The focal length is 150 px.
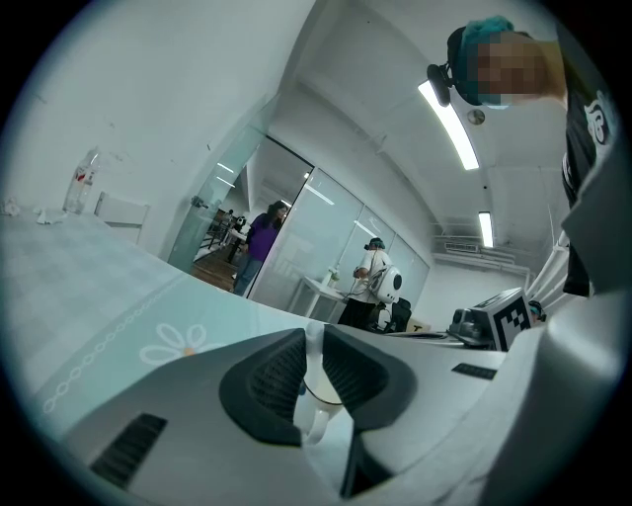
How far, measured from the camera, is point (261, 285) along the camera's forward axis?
195.5cm

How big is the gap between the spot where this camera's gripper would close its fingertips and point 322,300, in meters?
2.393

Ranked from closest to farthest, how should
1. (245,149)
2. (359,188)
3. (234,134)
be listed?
(234,134), (245,149), (359,188)

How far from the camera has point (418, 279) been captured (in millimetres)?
3605

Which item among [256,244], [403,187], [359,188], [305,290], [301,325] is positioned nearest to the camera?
[301,325]

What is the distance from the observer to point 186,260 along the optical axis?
1230 mm

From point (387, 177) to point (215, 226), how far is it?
3916mm

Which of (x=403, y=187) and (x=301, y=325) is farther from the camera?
(x=403, y=187)

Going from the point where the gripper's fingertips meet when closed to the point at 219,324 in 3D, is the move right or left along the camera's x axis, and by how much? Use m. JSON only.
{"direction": "left", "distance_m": 0.223}

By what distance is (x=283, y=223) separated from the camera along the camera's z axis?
1.968 meters

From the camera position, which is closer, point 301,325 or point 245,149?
point 301,325

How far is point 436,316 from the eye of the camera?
323.6 centimetres

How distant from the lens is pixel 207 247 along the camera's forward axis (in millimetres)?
3105

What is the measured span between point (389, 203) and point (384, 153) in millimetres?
973

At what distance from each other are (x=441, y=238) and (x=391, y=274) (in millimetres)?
3587

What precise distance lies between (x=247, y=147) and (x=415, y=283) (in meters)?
4.545

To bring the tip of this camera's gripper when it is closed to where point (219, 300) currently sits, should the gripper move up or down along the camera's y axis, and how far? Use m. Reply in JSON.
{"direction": "down", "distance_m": 0.089}

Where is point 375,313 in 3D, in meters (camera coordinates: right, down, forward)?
(1.076, 1.107, 2.445)

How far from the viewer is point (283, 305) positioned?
2.122 metres

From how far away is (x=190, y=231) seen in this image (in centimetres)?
106.1

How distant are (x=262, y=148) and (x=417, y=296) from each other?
5061 millimetres

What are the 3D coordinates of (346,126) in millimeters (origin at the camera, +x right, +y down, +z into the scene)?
(537, -2184, 2135)

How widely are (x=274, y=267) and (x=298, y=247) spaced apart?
44.4 cm

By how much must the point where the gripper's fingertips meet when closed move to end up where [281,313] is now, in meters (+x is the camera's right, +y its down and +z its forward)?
(-0.132, 0.177, 0.414)

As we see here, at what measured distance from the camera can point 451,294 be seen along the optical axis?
3.204m

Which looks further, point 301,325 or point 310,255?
point 310,255

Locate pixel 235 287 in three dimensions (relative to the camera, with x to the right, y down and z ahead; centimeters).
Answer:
(-109.7, 48.6, 188.3)
